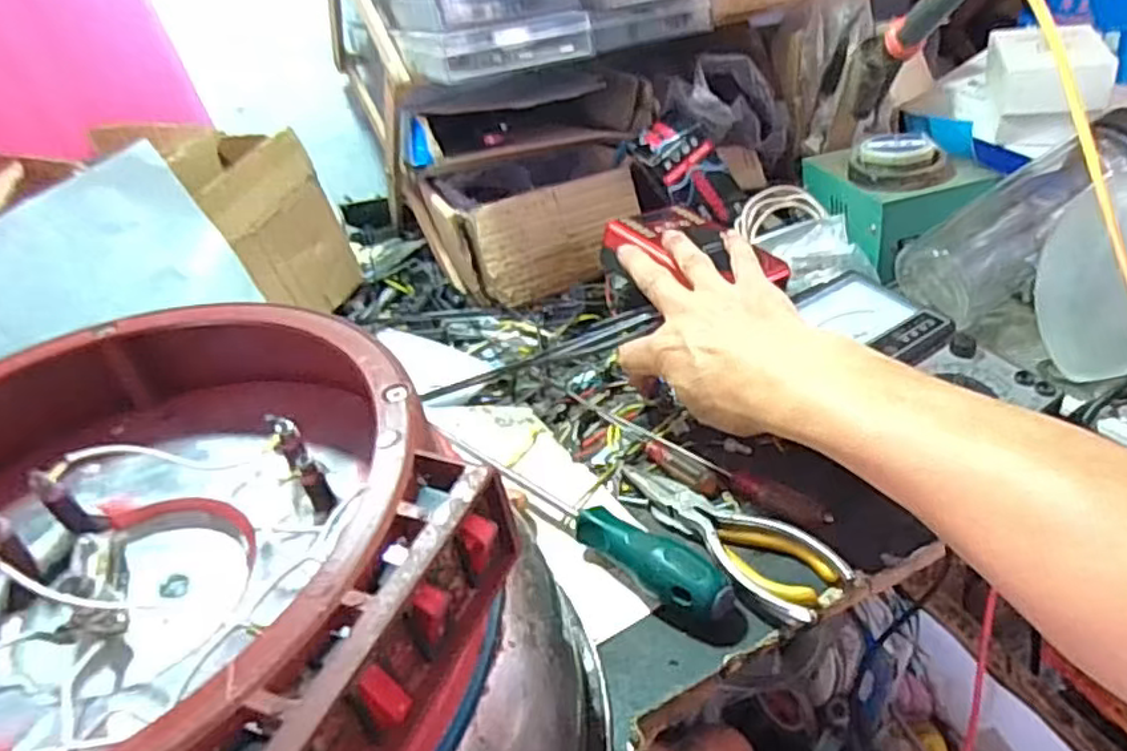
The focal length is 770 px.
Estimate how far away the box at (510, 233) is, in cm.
67.7
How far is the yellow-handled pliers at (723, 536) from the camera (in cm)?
42.8
